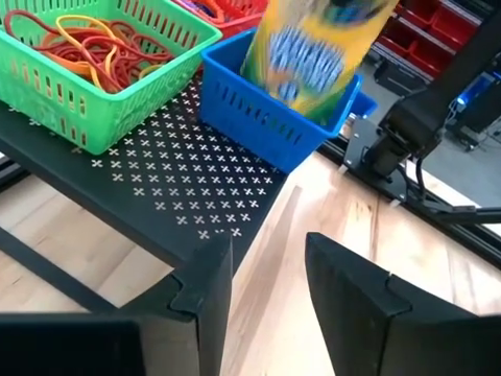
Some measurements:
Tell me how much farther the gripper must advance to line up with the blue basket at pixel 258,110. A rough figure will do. Roughly 155 millimetres.
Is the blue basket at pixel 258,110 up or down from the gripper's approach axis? Up.
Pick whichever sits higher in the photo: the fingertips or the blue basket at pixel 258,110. The blue basket at pixel 258,110.
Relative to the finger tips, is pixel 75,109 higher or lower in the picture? Higher.
